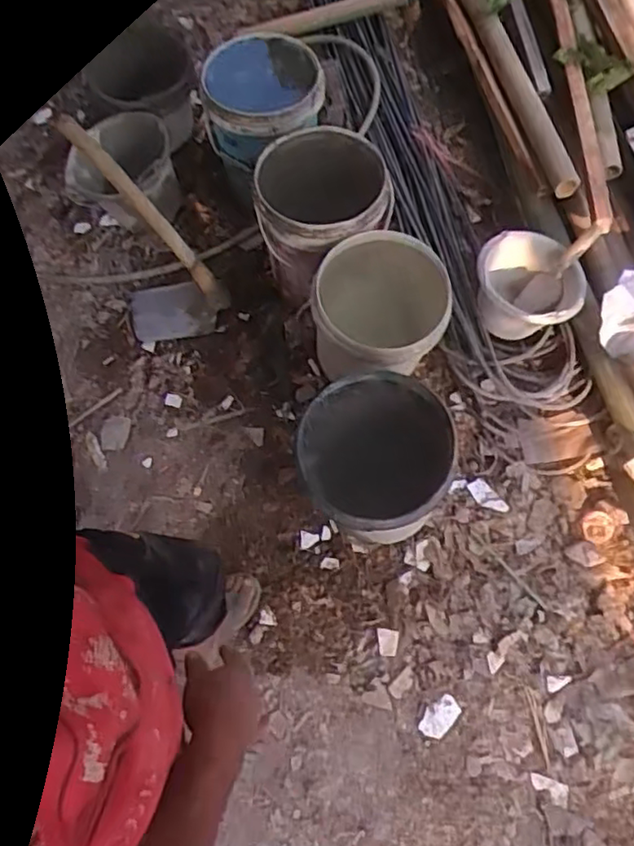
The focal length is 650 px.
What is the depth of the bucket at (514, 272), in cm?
159.7
